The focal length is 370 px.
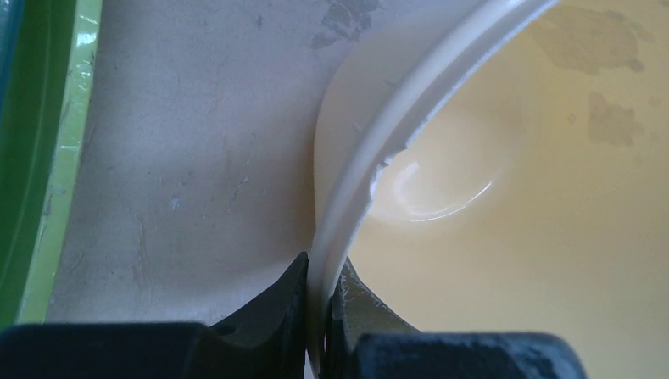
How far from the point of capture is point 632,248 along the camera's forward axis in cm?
19.7

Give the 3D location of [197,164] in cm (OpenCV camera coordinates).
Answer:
(-9.7, -1.8, 25.9)

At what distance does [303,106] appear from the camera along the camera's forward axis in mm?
322

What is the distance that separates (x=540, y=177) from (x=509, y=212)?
0.029 meters

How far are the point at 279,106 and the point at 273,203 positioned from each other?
8.1 centimetres

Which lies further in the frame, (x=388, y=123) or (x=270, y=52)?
(x=270, y=52)

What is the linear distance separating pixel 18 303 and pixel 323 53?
0.284 metres

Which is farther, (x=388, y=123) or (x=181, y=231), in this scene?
(x=181, y=231)

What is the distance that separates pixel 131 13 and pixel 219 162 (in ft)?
0.352

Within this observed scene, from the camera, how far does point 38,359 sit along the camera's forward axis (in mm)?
31

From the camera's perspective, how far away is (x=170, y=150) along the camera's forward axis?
247 millimetres

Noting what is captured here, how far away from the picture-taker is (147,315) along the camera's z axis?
0.772 ft

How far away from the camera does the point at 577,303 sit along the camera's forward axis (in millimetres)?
201

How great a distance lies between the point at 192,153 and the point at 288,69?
4.39 inches

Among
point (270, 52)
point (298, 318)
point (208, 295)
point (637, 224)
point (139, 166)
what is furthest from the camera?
point (270, 52)

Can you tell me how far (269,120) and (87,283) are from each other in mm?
167

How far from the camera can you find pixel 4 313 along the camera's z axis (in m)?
0.133

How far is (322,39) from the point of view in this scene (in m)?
0.337

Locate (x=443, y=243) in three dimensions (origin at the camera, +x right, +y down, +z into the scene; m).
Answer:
(0.072, 0.036, 0.237)

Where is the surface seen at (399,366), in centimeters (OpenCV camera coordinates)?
(0.6, 1.5, 3.1)

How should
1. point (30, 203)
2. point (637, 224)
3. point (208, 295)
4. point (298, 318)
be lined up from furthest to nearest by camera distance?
point (208, 295)
point (637, 224)
point (30, 203)
point (298, 318)

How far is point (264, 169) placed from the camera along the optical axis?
0.294 metres

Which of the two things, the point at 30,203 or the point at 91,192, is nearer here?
the point at 30,203
